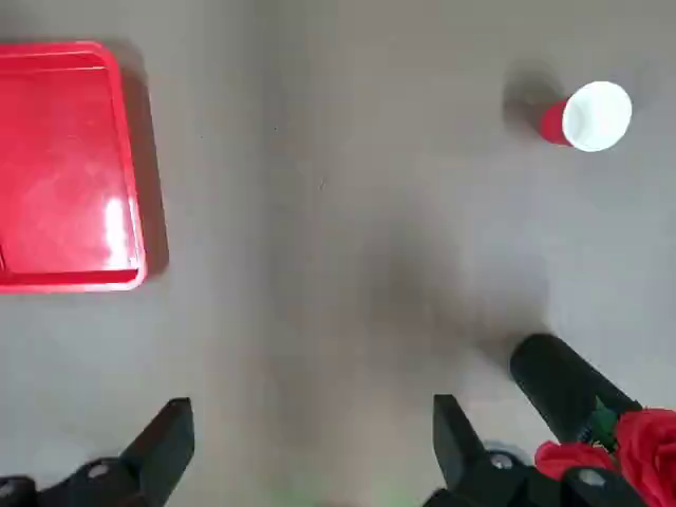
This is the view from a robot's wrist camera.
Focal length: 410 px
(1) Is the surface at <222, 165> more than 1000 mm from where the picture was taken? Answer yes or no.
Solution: No
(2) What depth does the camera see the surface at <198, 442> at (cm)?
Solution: I'd estimate 67.7 cm.
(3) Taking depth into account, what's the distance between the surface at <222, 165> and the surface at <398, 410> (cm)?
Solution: Estimated: 46.1 cm.
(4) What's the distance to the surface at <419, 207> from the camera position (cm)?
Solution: Roughly 57.7 cm.
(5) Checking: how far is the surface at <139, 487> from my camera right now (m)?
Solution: The camera is 0.104 m from the surface at <139, 487>.
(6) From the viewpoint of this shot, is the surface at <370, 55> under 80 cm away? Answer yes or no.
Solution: Yes
